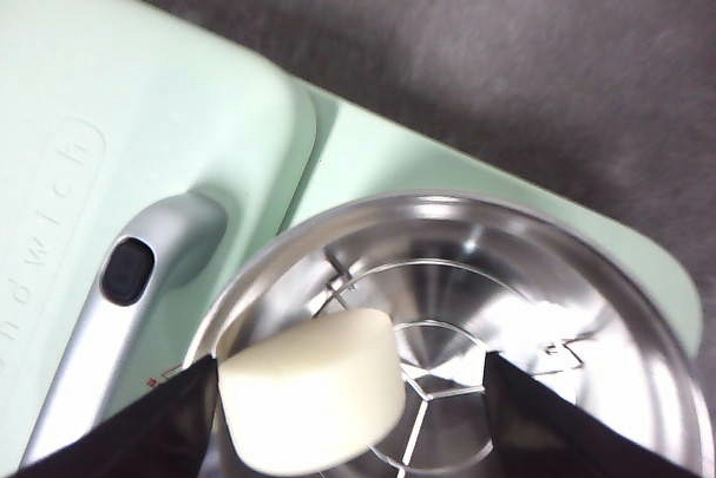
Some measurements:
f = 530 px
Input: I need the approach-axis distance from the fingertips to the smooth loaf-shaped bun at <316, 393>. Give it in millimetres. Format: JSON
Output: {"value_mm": 22}
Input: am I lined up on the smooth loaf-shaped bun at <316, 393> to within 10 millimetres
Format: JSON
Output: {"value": false}
